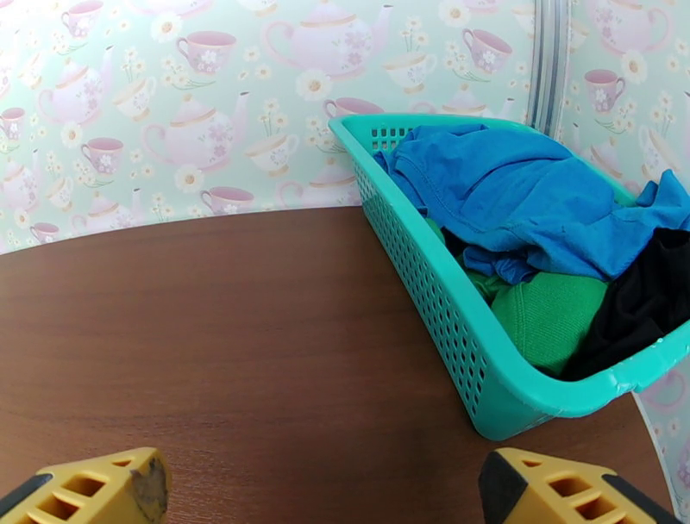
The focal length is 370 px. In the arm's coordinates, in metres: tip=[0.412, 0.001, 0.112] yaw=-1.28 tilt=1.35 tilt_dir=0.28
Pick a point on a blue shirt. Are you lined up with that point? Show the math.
Blue shirt: at (525, 198)
Where the gripper would land, going straight down: below the image
Offset right in the image ≈ 0.134 m
Offset up in the image ≈ 0.177 m
Image right, in the arm's axes = (cos(yaw), sin(yaw)) = (cos(-1.28), sin(-1.28)) = (0.287, -0.958)
Image up, in the arm's axes = (-sin(yaw), cos(yaw)) = (0.958, 0.287)
Move = offset right × image right + offset up × image up = 0.134 × (0.287, -0.958) + 0.177 × (0.958, 0.287) = (0.208, -0.078) m
Goal = tip + move = (0.412, 0.001) + (0.208, -0.078) = (0.620, -0.077) m
Distance to move = √(0.208² + (-0.078)²) = 0.222 m
Lined up (within 0.02 m)? 0.222 ≥ 0.02, so no
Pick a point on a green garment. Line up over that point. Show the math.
Green garment: at (542, 315)
Where the gripper would land, going straight down: below the image
Offset right in the image ≈ 0.113 m
Offset up in the image ≈ 0.087 m
Image right, in the arm's axes = (cos(yaw), sin(yaw)) = (cos(-1.28), sin(-1.28)) = (0.287, -0.958)
Image up, in the arm's axes = (-sin(yaw), cos(yaw)) = (0.958, 0.287)
Move = offset right × image right + offset up × image up = 0.113 × (0.287, -0.958) + 0.087 × (0.958, 0.287) = (0.116, -0.083) m
Goal = tip + move = (0.412, 0.001) + (0.116, -0.083) = (0.528, -0.082) m
Distance to move = √(0.116² + (-0.083)²) = 0.143 m
Lined up to begin with (within 0.02 m)? 0.143 ≥ 0.02, so no
